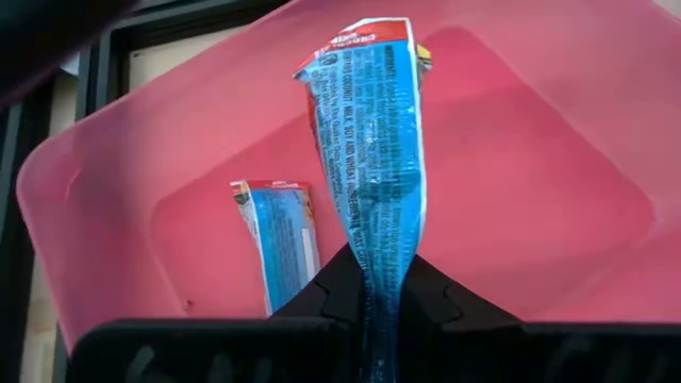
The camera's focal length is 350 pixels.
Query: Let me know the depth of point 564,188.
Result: That's 7.2 inches.
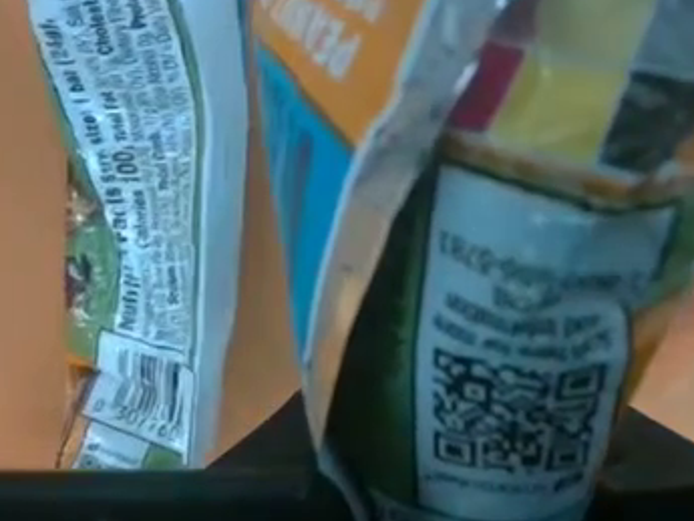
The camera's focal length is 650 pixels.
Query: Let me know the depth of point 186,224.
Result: That's 4.3 inches.
